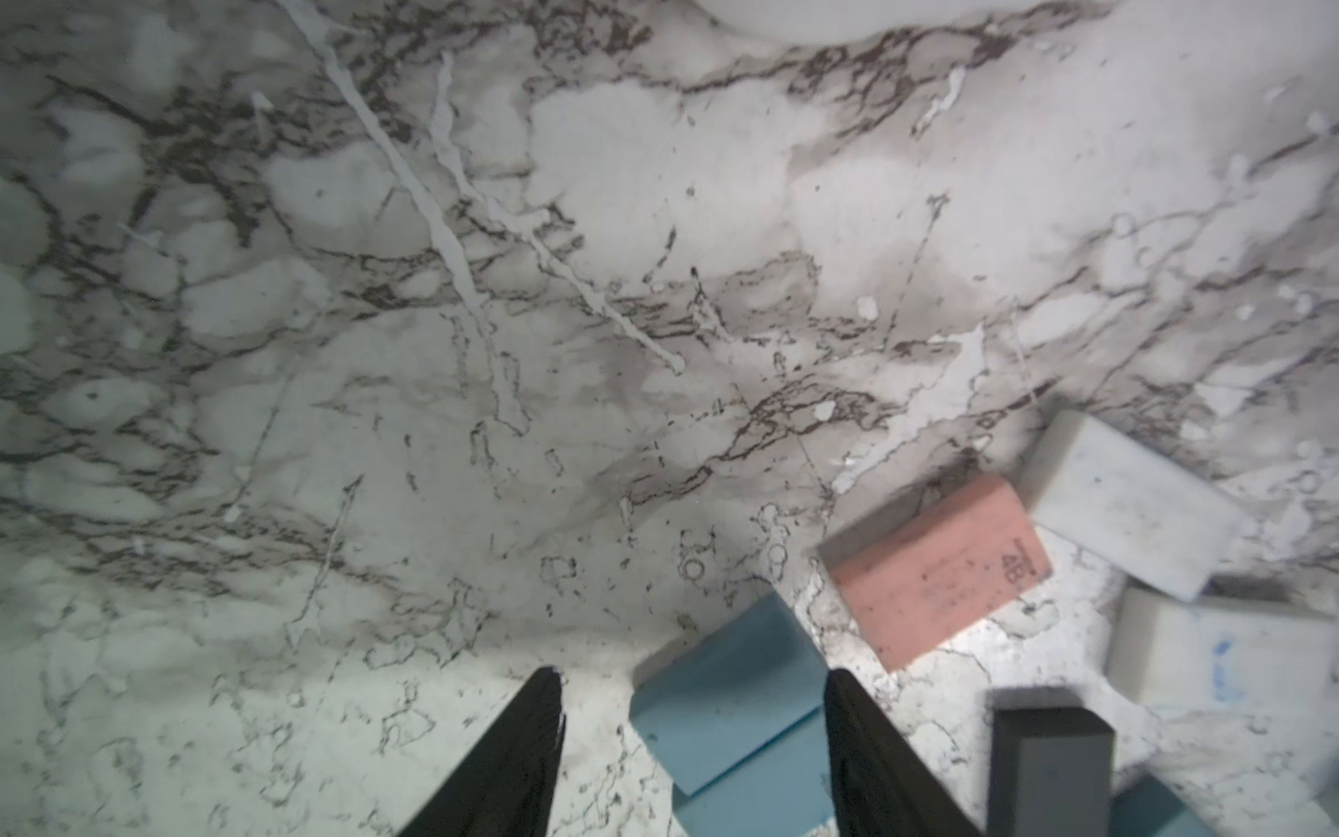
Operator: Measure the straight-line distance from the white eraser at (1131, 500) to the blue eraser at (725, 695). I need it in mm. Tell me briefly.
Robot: It's about 97 millimetres.
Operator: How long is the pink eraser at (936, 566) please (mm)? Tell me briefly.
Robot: 42 millimetres, roughly.
